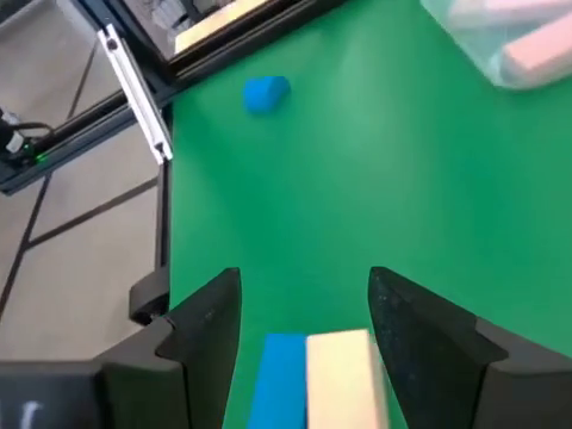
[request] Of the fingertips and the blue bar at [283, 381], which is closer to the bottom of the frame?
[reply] The blue bar at [283, 381]
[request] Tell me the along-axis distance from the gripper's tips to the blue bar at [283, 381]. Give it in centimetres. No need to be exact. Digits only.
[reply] 5
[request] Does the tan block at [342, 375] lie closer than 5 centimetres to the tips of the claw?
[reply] No
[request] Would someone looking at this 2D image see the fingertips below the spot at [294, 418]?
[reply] No
